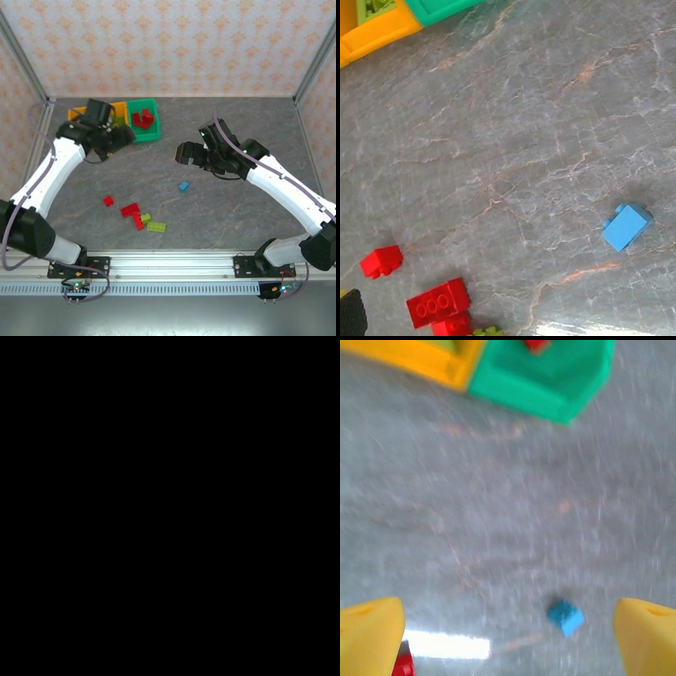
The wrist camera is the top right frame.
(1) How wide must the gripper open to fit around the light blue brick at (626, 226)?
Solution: 2.2 cm
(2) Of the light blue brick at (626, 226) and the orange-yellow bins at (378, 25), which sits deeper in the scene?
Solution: The orange-yellow bins
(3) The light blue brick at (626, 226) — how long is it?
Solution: 3.7 cm
